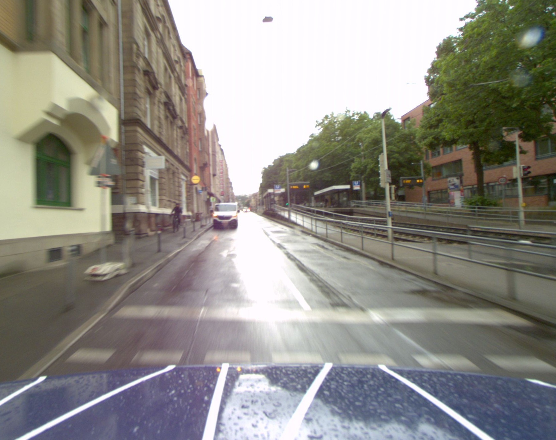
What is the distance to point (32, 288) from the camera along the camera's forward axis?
5120 mm

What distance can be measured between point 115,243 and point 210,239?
5084 mm

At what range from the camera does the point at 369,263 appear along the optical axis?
976 centimetres

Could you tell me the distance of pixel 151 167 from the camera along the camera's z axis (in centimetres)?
1369

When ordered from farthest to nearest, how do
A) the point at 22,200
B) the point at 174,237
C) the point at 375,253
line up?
the point at 174,237
the point at 375,253
the point at 22,200

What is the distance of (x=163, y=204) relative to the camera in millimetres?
17601

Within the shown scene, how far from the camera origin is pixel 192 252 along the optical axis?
1107 cm

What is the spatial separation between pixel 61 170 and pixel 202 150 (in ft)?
97.3

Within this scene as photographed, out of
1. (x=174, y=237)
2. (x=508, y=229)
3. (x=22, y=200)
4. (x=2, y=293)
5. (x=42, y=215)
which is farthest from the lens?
(x=508, y=229)

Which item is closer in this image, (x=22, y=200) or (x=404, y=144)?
(x=22, y=200)

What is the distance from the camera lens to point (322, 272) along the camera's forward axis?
8.30 meters

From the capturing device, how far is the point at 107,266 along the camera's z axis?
24.9ft

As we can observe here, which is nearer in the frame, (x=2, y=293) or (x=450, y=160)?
(x=2, y=293)

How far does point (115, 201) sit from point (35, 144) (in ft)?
24.3

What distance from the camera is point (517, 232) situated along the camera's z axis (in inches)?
681

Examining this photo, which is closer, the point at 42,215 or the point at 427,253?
the point at 42,215

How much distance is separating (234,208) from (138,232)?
1179cm

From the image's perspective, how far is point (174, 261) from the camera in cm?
913

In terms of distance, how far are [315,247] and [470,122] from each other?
1509 centimetres

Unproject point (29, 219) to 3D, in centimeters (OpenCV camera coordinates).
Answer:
(-568, 0, 609)

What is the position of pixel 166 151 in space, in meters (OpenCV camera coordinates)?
(-7.31, -4.39, 18.60)

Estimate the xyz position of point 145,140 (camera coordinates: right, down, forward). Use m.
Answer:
(-6.74, -4.00, 14.29)

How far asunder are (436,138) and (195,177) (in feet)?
67.9
